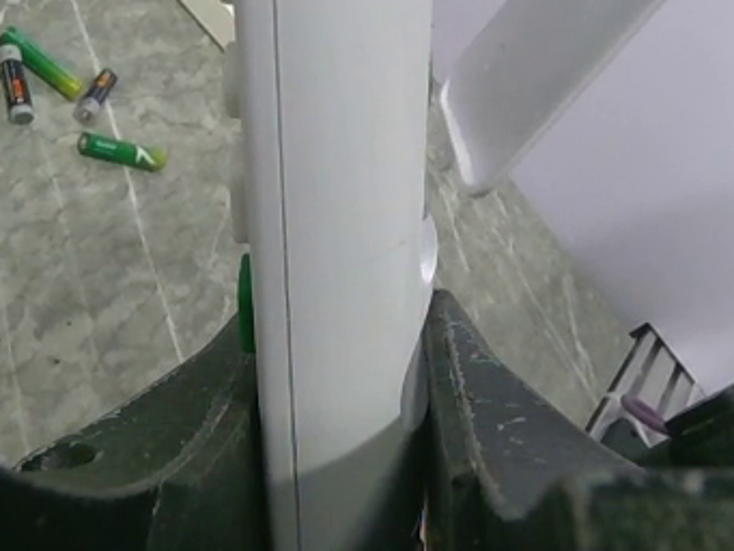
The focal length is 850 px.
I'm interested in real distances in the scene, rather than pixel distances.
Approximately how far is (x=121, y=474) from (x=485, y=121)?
5.6 cm

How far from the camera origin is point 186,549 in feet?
0.201

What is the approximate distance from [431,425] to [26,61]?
36.9 centimetres

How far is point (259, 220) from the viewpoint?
81 millimetres

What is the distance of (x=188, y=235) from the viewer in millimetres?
421

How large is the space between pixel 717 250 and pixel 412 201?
734 millimetres

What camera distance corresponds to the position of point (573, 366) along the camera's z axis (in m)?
0.641

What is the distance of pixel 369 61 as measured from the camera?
0.072m

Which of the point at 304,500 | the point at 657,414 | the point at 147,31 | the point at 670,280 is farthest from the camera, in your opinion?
the point at 670,280

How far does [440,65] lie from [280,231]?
0.771 m

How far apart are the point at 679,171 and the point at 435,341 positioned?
0.694m

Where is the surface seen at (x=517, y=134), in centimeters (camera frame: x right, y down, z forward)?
(1.8, -1.7, 9.7)

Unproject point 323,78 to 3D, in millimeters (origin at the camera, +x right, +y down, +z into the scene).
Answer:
(-4, -17, 72)

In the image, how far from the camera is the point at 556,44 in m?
0.096

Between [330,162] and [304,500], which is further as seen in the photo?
[304,500]

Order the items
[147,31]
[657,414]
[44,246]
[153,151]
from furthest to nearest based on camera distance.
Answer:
[657,414] > [147,31] > [153,151] > [44,246]

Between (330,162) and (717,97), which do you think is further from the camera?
(717,97)

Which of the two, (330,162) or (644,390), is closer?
(330,162)

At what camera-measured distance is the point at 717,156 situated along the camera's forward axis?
72.7 cm

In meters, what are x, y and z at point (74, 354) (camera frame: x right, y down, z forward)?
(-0.115, 0.030, 0.338)

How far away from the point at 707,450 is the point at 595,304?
0.945 ft

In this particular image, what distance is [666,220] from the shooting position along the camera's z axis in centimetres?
76.2

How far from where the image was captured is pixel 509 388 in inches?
3.87
